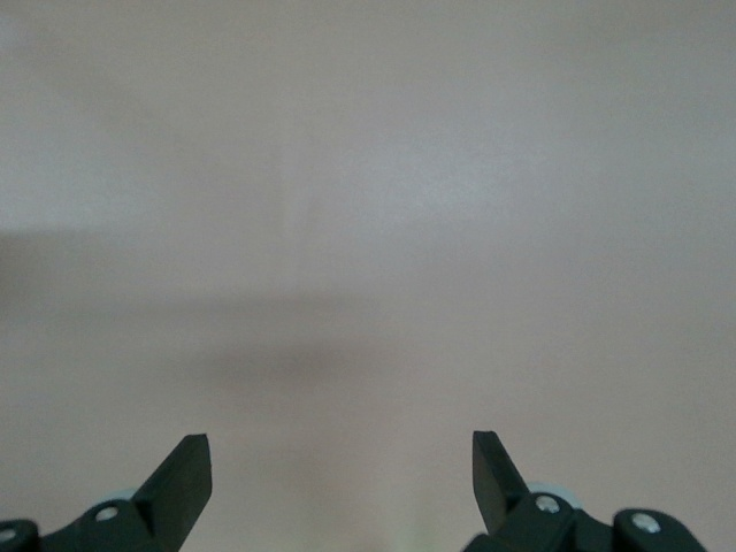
So how far away from us is the spot at pixel (404, 465) in this picture?
[A] 45.7 inches
[B] 27.8 inches
[B] 27.8 inches
Guess how far the spot at pixel (476, 21) is from the lens.
[A] 12.2 inches
[B] 24.5 inches
[B] 24.5 inches
Taking 10 inches as the threshold, is the spot at pixel (415, 265) beyond it from the camera?
[A] No
[B] Yes
[B] Yes
How far from the camera would you say the spot at pixel (51, 299) is?
[A] 66.9 inches
[B] 42.1 inches
[C] 26.5 inches
[D] 106.4 inches
[C] 26.5 inches
Tell me how far into the scene the spot at pixel (307, 116) sits, measured from the camera.
[A] 40.3 inches
[B] 15.7 inches
[C] 9.8 inches
[D] 25.2 inches
[D] 25.2 inches
How far apart are the spot at pixel (51, 299) and the spot at pixel (307, 116) in real space, point to point?
[A] 18.8 inches
[B] 12.2 inches
[C] 29.2 inches
[D] 45.1 inches
[A] 18.8 inches
Could you tell me how far apart the spot at pixel (124, 121) and the spot at pixel (476, 21) really are?
[A] 10.0 inches
[B] 20.6 inches
[C] 14.4 inches
[D] 7.0 inches
[B] 20.6 inches
how far between the spot at pixel (436, 315) and the spot at pixel (415, 265)
[A] 13.5 inches
[B] 27.4 inches
[C] 3.3 inches
[D] 6.7 inches
[C] 3.3 inches
